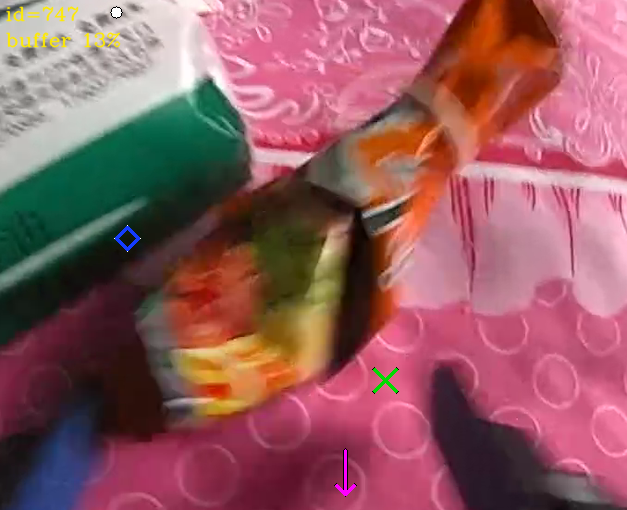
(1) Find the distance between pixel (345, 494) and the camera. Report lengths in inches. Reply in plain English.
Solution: Seen from the camera, pixel (345, 494) lies at a depth of 4.9 inches.
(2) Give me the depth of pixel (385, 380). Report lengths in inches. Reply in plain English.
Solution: Pixel (385, 380) has a depth from the camera of 5.5 inches.
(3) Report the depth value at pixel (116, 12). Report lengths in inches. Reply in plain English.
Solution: The depth of pixel (116, 12) is 4.7 inches.
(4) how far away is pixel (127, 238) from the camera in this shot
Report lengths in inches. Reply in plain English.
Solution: The camera's distance to pixel (127, 238) comes out to 5.3 inches.
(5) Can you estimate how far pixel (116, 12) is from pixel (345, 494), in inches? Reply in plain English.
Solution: distance from pixel (345, 494) to pixel (116, 12) is roughly 4.9 inches
